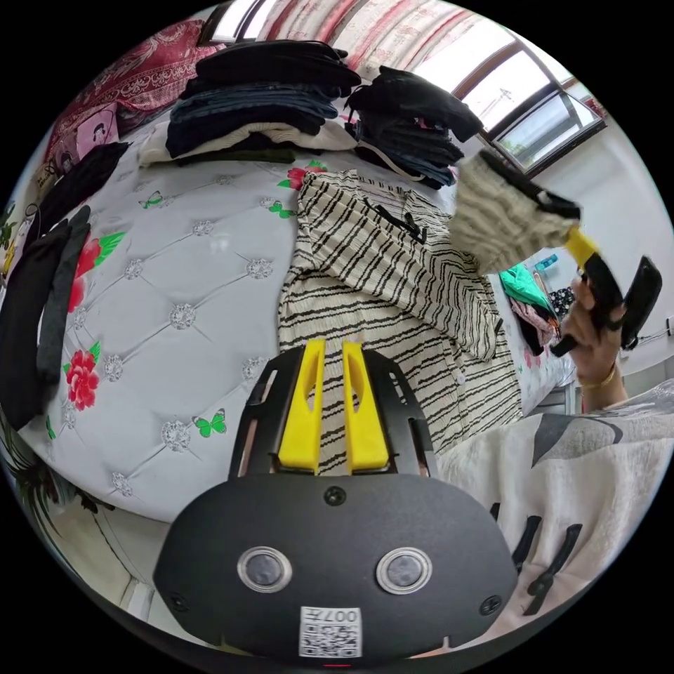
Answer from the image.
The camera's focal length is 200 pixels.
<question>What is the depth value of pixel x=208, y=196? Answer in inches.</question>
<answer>About 9.8 in.</answer>
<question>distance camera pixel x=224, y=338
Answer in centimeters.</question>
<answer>About 21.8 cm.</answer>
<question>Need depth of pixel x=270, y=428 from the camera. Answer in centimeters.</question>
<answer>About 6.9 cm.</answer>
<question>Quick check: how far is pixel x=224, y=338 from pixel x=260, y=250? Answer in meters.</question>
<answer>About 0.139 m.</answer>
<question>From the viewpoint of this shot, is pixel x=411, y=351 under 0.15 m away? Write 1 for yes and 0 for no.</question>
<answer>0</answer>
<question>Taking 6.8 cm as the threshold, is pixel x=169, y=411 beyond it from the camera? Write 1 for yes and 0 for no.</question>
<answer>1</answer>
